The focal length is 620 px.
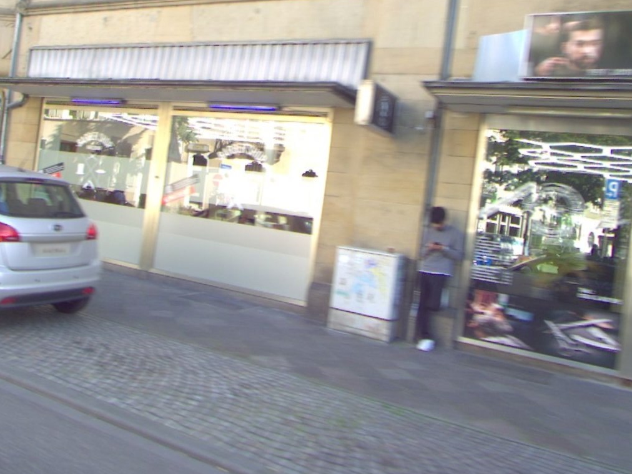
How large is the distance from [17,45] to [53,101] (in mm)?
1524

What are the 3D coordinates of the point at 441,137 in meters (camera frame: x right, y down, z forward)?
(1.56, -1.21, 7.94)

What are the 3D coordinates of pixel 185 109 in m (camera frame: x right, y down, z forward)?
(-2.11, -1.97, 9.67)

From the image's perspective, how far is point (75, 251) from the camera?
6.23m

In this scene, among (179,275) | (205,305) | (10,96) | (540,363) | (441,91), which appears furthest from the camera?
(10,96)

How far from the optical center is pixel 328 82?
8507mm

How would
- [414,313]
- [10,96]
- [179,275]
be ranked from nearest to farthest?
[414,313]
[179,275]
[10,96]

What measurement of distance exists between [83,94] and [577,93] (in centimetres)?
763

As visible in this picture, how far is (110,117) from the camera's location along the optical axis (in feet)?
39.7

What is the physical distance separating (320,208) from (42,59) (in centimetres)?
639

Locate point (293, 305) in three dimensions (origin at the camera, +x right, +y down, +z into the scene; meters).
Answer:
(-0.33, 0.92, 8.74)

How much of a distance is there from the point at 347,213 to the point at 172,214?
10.6 ft

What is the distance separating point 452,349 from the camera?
7.77 m

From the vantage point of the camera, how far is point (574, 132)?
735cm

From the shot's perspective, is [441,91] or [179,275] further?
[179,275]

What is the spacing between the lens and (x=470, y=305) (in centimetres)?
775

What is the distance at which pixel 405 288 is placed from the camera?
26.3ft

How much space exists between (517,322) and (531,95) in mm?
2550

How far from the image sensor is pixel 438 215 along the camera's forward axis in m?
7.54

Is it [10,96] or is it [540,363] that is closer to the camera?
[540,363]

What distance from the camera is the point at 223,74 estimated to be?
918 cm

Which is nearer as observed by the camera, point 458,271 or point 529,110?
point 529,110

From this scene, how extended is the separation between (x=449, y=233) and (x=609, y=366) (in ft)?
7.12
